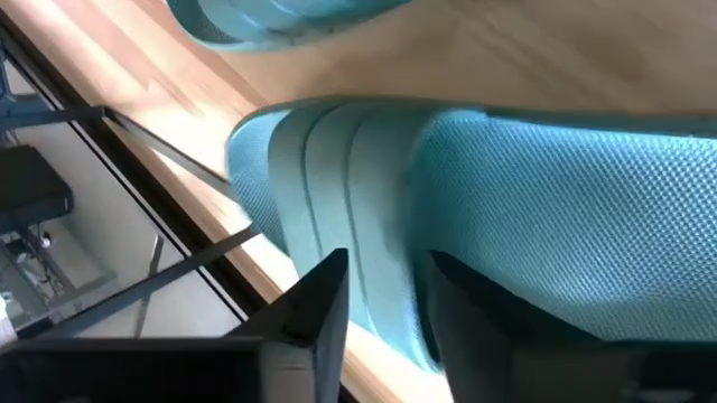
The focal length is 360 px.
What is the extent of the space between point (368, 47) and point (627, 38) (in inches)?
3.87

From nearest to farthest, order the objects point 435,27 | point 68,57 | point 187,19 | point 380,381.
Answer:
point 435,27 < point 187,19 < point 380,381 < point 68,57

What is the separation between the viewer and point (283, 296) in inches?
2.88

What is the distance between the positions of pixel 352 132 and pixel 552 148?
0.067 metres

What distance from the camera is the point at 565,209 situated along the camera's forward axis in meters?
0.123

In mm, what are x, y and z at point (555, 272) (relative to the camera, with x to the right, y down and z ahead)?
(71, 25, 133)

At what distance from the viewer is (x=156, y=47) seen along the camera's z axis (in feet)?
0.814

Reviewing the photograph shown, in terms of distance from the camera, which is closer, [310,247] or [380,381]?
[310,247]

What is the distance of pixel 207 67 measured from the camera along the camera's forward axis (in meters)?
0.227

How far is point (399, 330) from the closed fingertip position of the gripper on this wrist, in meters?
0.031

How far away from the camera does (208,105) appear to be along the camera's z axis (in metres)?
0.239

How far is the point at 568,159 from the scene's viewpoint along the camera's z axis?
0.117 m

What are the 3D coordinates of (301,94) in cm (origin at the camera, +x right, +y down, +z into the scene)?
(-3.2, -5.9, 19.5)

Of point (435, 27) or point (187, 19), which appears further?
point (187, 19)

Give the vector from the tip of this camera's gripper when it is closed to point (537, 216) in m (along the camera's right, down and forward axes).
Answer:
(0.053, -0.015, 0.020)

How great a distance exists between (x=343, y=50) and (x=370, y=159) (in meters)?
0.083

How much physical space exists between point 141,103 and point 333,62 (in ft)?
0.623

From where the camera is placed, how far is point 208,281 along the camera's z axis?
283 mm

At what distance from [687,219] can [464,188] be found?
0.218ft

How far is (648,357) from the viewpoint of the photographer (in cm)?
3.6

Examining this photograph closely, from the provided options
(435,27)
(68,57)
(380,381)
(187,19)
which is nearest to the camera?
(435,27)

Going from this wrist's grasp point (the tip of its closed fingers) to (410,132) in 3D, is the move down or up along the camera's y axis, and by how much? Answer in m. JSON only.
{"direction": "up", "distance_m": 0.041}

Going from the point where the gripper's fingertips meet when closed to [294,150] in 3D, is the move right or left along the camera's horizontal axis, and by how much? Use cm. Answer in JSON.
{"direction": "left", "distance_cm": 3.6}

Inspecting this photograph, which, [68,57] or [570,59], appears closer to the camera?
[570,59]

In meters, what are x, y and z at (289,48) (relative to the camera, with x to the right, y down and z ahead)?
(-0.037, -0.081, 0.188)

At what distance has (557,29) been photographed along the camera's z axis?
12.5cm

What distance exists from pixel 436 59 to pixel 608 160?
7.6 centimetres
